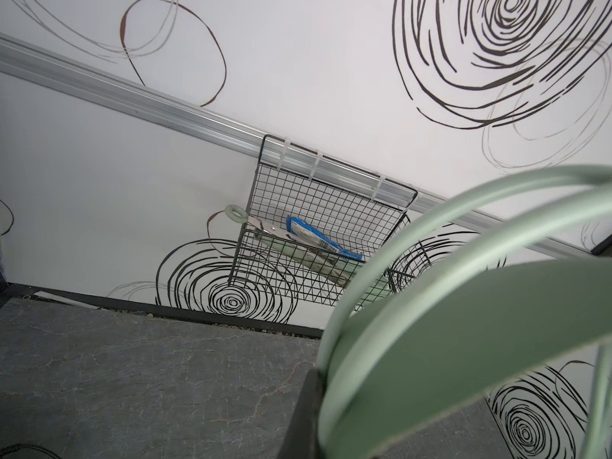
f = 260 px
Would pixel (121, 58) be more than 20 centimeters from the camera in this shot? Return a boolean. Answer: True
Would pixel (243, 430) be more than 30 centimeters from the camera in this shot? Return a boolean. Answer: True
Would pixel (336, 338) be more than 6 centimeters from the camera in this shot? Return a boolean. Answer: True
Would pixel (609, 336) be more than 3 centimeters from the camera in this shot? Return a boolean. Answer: True
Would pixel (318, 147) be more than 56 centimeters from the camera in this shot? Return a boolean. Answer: False
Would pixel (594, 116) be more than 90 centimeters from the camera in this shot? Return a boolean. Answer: False
